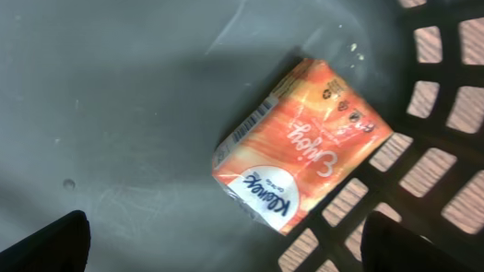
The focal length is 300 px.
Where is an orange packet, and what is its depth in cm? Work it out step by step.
Pixel: (259, 171)
Edges: (258, 108), (335, 186)
Size in the image = √((335 - 258)² + (186 - 108)²) = 110 px
Physical size ≈ 5.9 cm
Distance = focal length · physical size / size in the image = 300 · 5.9 / 110 = 16.1 cm
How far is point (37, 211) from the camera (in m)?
0.185
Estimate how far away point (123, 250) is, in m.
0.192
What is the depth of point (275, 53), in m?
0.168
